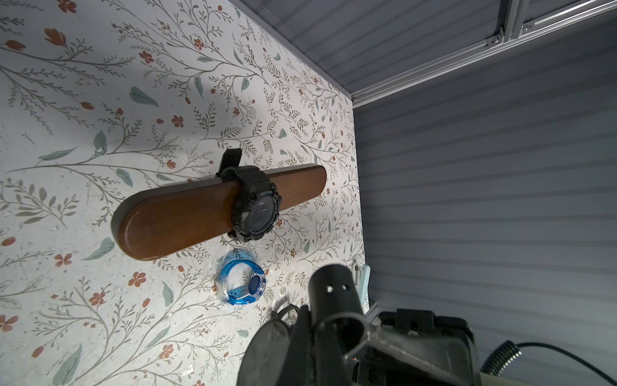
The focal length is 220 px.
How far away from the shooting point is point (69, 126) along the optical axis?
224 mm

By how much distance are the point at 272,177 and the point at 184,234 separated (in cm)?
10.0

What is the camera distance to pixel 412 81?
74.0 centimetres

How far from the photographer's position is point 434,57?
26.47 inches

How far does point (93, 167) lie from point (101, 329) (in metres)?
0.162

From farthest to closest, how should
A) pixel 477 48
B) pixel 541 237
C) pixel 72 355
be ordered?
pixel 477 48
pixel 541 237
pixel 72 355

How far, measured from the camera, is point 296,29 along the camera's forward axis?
0.528 meters

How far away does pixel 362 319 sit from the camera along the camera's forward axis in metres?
0.081

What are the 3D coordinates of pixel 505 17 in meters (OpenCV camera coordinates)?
(0.489, -0.406, 0.536)

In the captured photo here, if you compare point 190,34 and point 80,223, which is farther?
point 190,34

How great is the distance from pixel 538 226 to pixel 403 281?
1.245 feet

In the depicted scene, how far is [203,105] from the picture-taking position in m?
0.342

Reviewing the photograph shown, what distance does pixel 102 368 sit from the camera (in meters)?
0.226

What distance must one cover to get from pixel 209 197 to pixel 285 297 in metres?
0.334

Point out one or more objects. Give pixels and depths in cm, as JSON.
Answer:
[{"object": "blue watch", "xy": [241, 284], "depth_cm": 36.6}, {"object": "black watch", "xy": [254, 207], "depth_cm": 19.5}, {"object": "stand", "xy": [183, 214], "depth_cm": 16.0}, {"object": "round grey disc", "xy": [266, 340], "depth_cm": 9.9}]

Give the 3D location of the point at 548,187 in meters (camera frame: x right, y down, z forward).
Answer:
(0.605, -0.013, 0.543)

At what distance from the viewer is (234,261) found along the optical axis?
1.114 feet

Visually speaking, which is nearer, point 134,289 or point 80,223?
point 80,223
